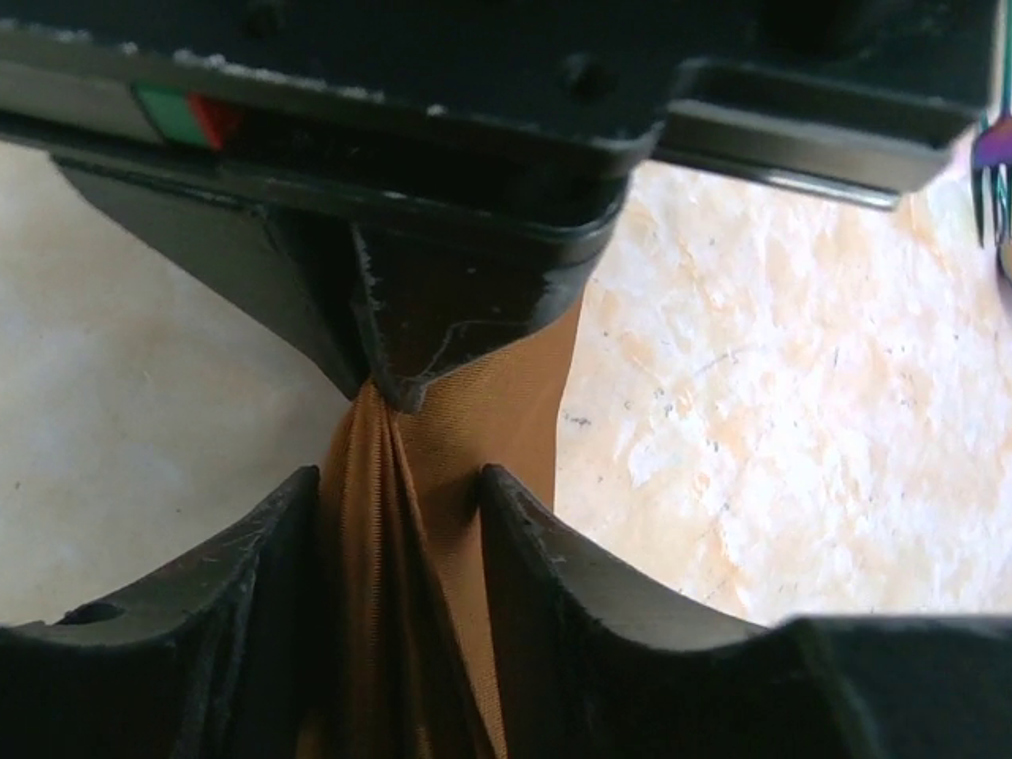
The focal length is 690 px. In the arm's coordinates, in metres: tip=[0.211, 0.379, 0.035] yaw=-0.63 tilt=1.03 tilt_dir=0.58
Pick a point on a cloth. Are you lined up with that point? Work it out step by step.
Cloth: at (407, 707)
Spot straight below the gripper: (401, 478)
Offset right in the picture ~ -0.009 m
Offset up in the picture ~ -0.040 m
Picture right, in the arm's axes = (cos(yaw), sin(yaw)) = (cos(-0.63), sin(-0.63)) = (0.808, -0.589)
Picture up, in the arm's axes = (-sin(yaw), cos(yaw)) = (0.589, 0.808)
Move = offset right * picture right + offset up * picture up = -0.009 * (0.808, -0.589) + (-0.040) * (0.589, 0.808) = (-0.031, -0.027) m
Target = tip + move = (0.211, 0.379) + (-0.031, -0.027) = (0.180, 0.352) m
Length of the move = sqrt((-0.031)**2 + (-0.027)**2) = 0.041 m
Lined up (within 0.02 m)? 0.041 >= 0.02, so no
